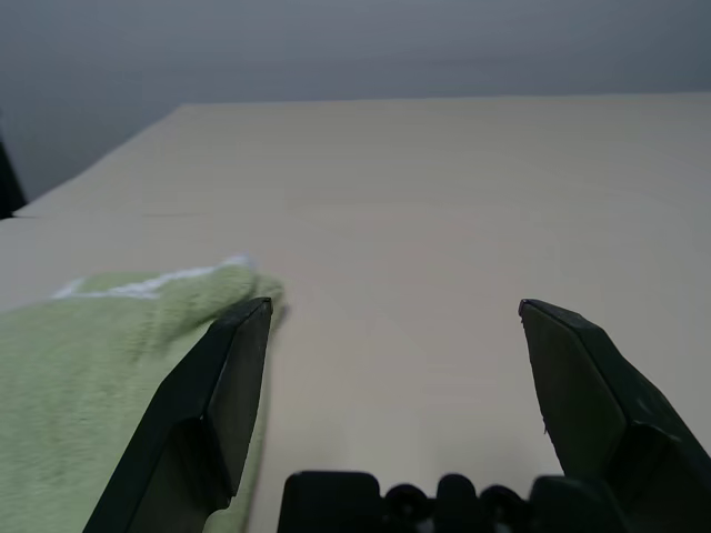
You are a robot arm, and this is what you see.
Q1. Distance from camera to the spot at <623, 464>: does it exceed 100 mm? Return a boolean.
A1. False

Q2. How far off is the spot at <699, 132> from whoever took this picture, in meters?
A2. 0.67 m from the camera.

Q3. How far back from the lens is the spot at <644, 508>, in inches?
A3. It's about 3 in away.

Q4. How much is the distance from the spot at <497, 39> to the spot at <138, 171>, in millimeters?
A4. It's about 646 mm.

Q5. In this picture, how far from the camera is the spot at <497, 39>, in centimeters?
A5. The depth is 78 cm.

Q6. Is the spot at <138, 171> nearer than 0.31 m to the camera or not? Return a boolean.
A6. False

